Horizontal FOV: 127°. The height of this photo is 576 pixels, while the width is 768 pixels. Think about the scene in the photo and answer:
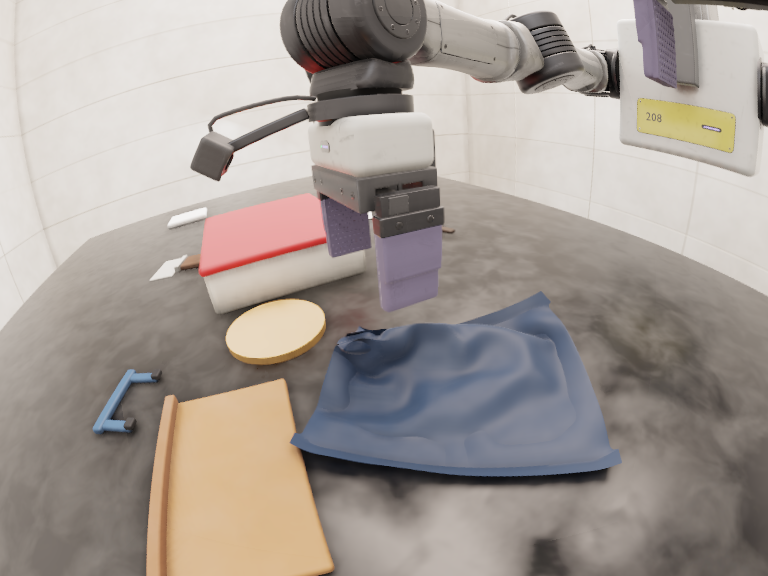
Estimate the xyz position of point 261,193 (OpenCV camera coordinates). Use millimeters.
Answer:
(-419, -323, 1103)

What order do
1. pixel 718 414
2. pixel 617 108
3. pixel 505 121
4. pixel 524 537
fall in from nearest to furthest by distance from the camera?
1. pixel 524 537
2. pixel 718 414
3. pixel 617 108
4. pixel 505 121

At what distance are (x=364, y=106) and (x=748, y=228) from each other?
1701mm

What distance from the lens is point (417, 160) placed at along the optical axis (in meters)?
0.188

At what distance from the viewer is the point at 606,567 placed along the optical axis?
0.117 meters

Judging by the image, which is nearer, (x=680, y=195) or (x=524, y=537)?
(x=524, y=537)

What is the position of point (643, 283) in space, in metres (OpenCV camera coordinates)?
(0.349, -0.006, 0.375)

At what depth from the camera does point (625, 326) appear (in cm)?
30.4

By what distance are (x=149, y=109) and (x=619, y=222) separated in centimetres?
262.8

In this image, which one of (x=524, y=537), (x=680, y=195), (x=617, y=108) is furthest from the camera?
(x=617, y=108)

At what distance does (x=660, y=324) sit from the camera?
0.296 meters

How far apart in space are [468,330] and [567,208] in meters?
1.911

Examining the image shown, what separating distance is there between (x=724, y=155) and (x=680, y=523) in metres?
0.595

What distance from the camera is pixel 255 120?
1.746 metres

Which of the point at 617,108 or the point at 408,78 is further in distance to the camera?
the point at 617,108

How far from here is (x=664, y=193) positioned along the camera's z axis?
1.222 m

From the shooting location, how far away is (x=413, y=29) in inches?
6.64

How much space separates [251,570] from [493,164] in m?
2.526

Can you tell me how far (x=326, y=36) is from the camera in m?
0.160

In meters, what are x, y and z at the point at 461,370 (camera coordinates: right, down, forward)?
(0.062, 0.066, 0.267)

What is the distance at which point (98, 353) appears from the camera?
33.2 centimetres

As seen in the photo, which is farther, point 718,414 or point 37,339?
point 37,339

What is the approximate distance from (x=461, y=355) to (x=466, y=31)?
10.75 inches
